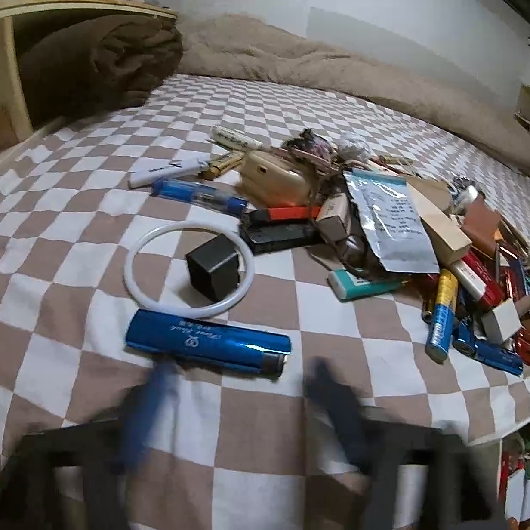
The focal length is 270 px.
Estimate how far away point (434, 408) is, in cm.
11.3
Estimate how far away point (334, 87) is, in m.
0.703
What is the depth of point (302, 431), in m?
0.105
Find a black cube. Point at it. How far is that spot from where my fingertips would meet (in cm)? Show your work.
Where the fingertips would meet: pixel (237, 363), depth ≈ 13.1 cm
Black cube: pixel (213, 269), depth ≈ 13.5 cm
Forward = object depth - fingertip depth = 13.5 - 13.1 = 0.4 cm
Right of the fingertips ≈ -1.2 cm
Down from the fingertips ≈ -4.8 cm
Total distance = √(forward² + right² + down²) = √(0.4² + (-1.2)² + (-4.8)²) = 5.0 cm
